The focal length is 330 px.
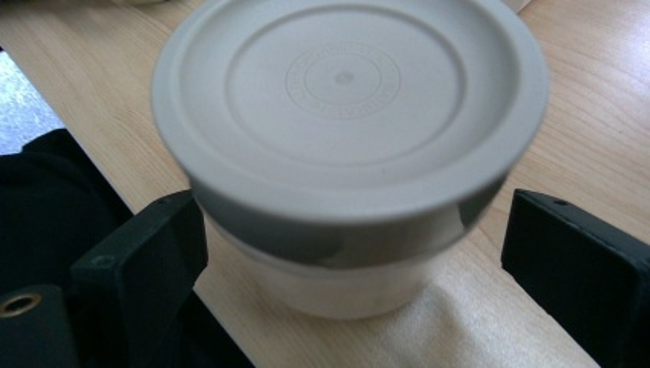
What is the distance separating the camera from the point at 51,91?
201 mm

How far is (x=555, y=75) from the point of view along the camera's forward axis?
18.4 centimetres

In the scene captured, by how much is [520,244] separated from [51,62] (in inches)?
11.06

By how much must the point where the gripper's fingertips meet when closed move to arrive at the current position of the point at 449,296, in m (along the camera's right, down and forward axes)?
(0.039, 0.036, 0.013)

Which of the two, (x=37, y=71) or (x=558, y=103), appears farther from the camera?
(x=37, y=71)

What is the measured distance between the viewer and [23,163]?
231 mm

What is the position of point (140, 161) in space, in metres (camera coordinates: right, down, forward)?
(-0.094, -0.011, 0.169)

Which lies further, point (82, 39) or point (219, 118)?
point (82, 39)

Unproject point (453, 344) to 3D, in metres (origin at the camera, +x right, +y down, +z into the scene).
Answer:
(0.046, 0.057, 0.117)

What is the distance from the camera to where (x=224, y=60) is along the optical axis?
0.096 metres

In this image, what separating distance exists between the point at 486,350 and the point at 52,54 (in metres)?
0.298

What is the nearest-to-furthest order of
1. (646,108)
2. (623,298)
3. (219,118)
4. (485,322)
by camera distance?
(623,298), (219,118), (485,322), (646,108)

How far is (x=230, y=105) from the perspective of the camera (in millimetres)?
88

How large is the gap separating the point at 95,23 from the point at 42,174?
0.370 feet

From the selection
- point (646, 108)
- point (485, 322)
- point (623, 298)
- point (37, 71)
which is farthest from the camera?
point (37, 71)

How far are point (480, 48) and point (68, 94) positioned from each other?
0.226 m

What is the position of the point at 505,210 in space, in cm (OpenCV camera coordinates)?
(7.8, 1.2, 14.3)

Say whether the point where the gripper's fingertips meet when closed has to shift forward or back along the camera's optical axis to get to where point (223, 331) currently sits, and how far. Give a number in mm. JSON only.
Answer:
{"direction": "forward", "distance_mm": 19}

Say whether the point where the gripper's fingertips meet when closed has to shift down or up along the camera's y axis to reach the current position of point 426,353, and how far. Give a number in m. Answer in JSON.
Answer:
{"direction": "down", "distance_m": 0.053}

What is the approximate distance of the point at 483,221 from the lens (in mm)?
141

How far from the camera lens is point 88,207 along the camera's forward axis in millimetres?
206

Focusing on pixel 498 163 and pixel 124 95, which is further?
pixel 124 95

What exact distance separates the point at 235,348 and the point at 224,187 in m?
0.087

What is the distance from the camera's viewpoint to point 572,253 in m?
0.070

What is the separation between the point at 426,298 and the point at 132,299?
10.1 centimetres

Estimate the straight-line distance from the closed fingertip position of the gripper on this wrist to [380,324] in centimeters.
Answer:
4.8

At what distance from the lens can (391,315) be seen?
0.124 metres
